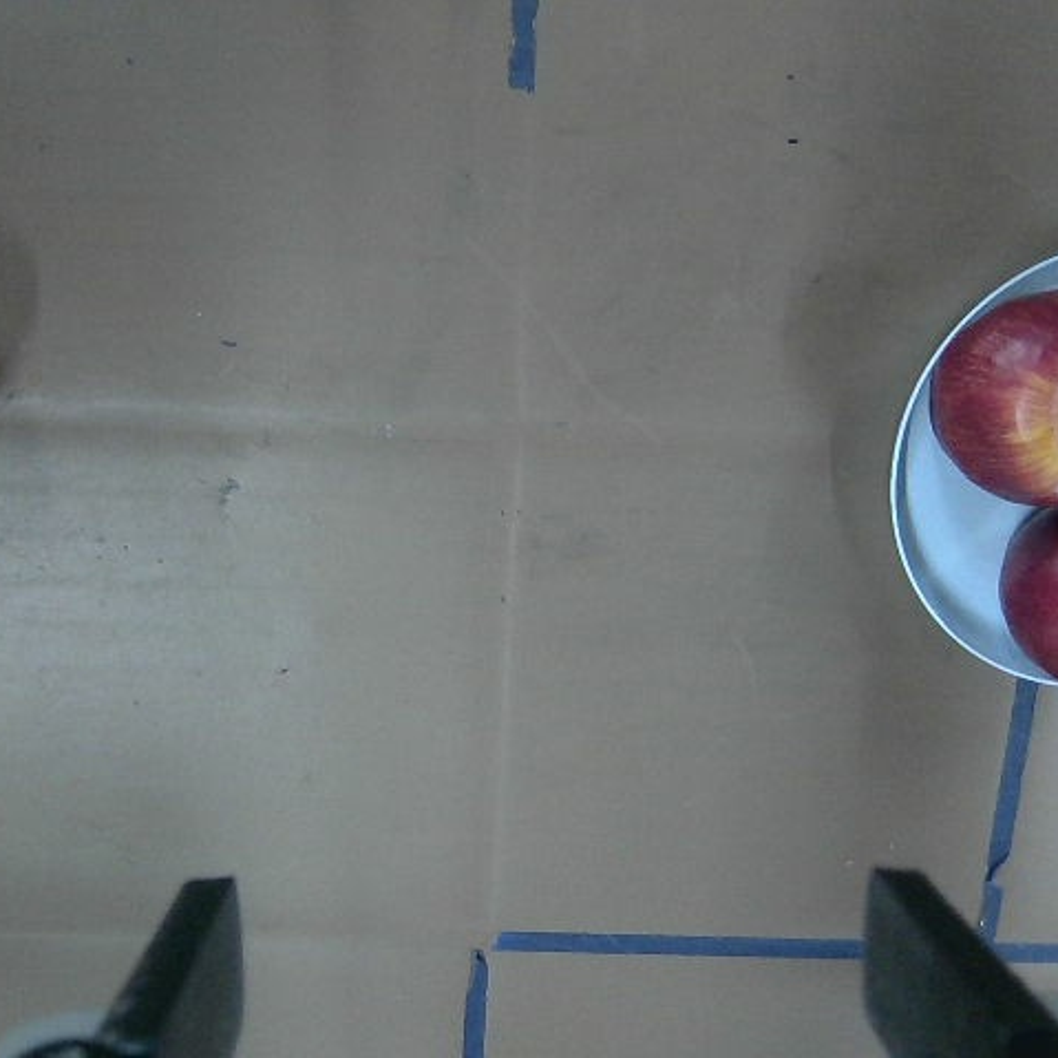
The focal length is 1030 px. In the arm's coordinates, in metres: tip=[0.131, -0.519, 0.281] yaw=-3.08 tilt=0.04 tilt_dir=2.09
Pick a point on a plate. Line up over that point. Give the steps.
Plate: at (955, 526)
Going straight down, the gripper lands at: (491, 573)
Offset right in the picture ~ 0.196 m
Offset up in the picture ~ 0.016 m
Picture right, in the arm's axes = (cos(yaw), sin(yaw)) = (cos(-3.08), sin(-3.08)) = (-0.998, -0.062)
Picture up, in the arm's axes = (-sin(yaw), cos(yaw)) = (0.062, -0.998)
Move = offset right * picture right + offset up * picture up = 0.196 * (-0.998, -0.062) + 0.016 * (0.062, -0.998) = (-0.195, -0.028) m
Target = tip + move = (0.131, -0.519) + (-0.195, -0.028) = (-0.064, -0.547) m
Distance to move = sqrt((-0.195)**2 + (-0.028)**2) = 0.197 m
Lined up before moving (within 0.02 m)? 0.197 >= 0.02, so no
